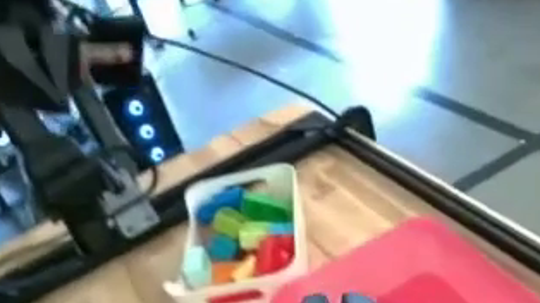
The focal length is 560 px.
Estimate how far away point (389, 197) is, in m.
0.713
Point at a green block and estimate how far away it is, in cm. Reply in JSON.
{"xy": [262, 207], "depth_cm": 65.3}
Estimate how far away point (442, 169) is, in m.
2.154
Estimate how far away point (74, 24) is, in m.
0.425
